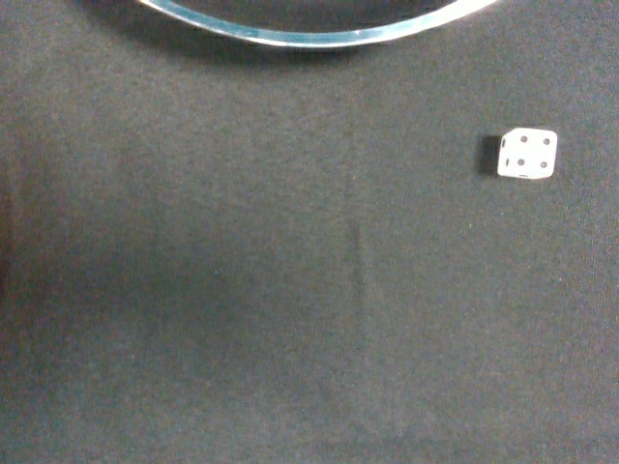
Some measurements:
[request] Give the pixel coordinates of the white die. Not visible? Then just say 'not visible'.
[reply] (528,153)
